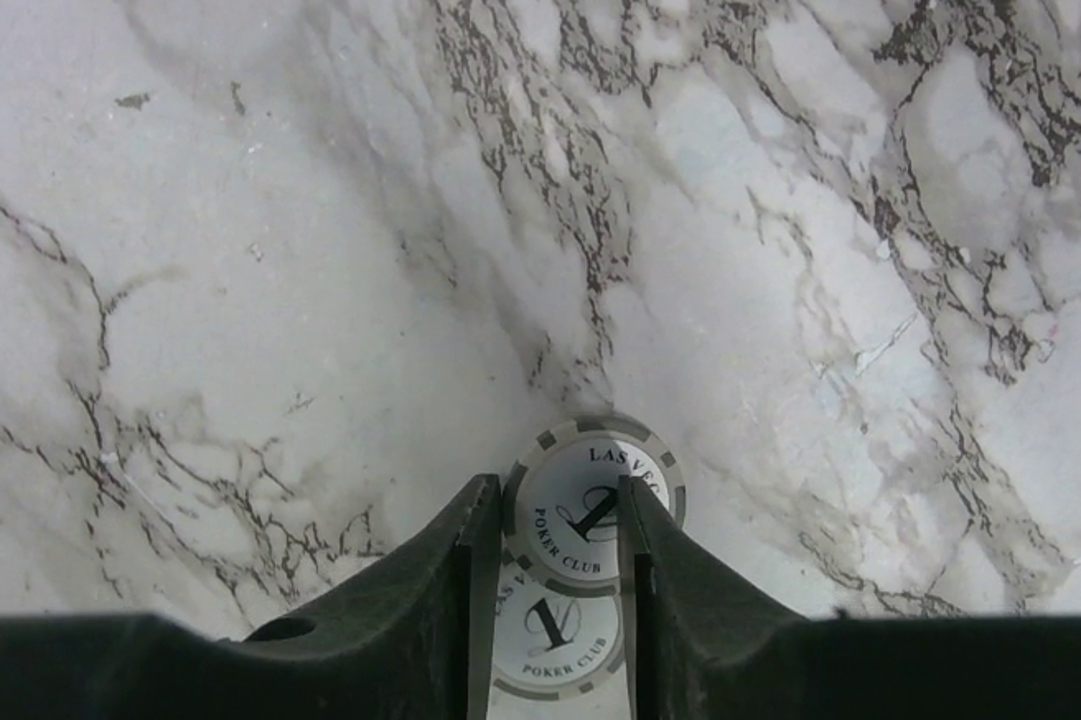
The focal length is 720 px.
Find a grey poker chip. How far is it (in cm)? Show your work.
Position in the image: (597, 448)
Endpoints: (525, 568), (653, 434)
Apparent size = sqrt((653 - 525)^2 + (568 - 434)^2) = 185 px
Real size: about 4.0 cm
Distance from the camera = focal length * real size / apparent size = 720 * 4.0 / 185 = 15.6 cm
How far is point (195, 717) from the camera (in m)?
0.04
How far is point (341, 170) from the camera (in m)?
0.14
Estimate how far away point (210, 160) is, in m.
0.14
